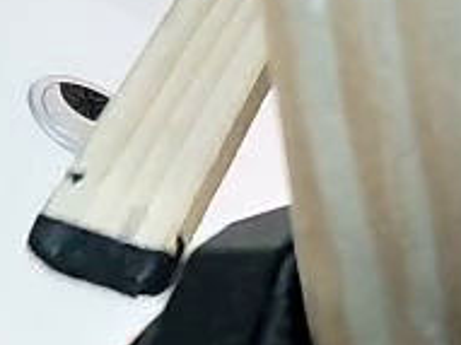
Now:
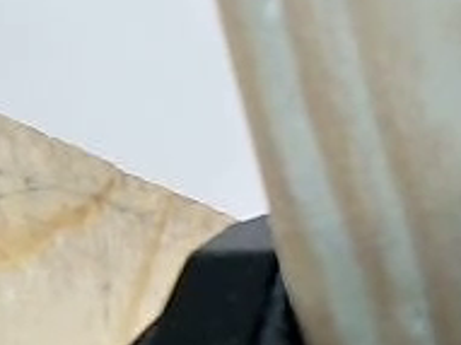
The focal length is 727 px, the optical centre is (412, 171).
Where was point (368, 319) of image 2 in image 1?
moved
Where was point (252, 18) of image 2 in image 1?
moved
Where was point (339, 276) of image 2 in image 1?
moved
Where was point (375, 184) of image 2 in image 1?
moved
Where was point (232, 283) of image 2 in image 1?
on the gripper
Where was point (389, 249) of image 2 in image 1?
moved
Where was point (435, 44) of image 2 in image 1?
moved
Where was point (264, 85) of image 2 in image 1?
moved
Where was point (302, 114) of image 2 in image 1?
moved
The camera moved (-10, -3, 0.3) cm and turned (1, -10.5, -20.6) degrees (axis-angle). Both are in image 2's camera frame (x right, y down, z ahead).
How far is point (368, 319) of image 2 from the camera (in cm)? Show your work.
In image 1: it moved, so can't triangulate
Depth by eye ≈ 7.0 cm
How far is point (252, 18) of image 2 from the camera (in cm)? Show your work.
In image 1: it moved, so can't triangulate
Depth by eye ≈ 6.1 cm
